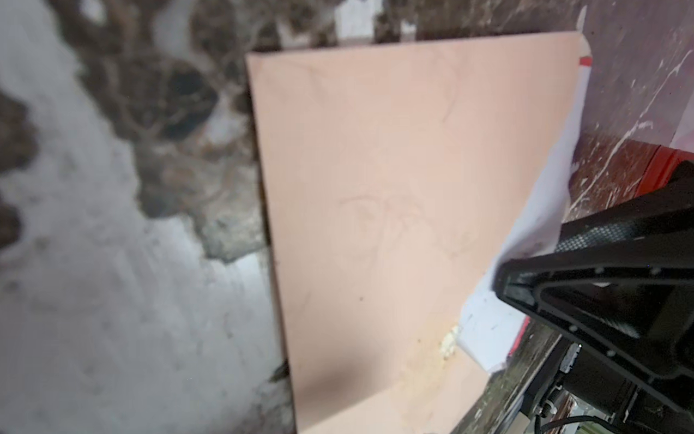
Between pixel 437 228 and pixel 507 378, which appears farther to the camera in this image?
pixel 507 378

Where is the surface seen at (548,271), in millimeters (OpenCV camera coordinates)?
(72, 19, 128)

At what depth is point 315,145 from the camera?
0.066 m

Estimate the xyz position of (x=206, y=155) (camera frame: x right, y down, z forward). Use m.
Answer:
(-0.020, -0.008, 0.054)

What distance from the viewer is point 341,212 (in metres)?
0.075

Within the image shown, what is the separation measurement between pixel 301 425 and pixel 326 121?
7.1cm

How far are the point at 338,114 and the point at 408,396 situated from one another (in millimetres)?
105

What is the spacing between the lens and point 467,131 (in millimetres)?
97

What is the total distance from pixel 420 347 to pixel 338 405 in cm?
3.7

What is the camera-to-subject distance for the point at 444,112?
3.47 inches

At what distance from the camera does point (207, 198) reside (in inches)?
2.19

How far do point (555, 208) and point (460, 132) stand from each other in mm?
96

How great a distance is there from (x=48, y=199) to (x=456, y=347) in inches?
5.62

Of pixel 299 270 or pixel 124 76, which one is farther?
pixel 299 270

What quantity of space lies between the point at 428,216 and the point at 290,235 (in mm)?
44

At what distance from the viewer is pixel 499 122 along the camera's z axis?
0.355 ft

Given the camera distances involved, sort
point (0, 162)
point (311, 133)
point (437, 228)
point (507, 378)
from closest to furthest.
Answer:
point (0, 162) → point (311, 133) → point (437, 228) → point (507, 378)

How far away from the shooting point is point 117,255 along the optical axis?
0.049m

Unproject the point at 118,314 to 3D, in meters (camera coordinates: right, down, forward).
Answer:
(-0.032, 0.013, 0.052)

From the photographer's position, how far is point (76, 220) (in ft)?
0.148

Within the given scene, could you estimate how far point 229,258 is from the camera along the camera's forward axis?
0.201 ft

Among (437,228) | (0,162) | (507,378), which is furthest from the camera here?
(507,378)
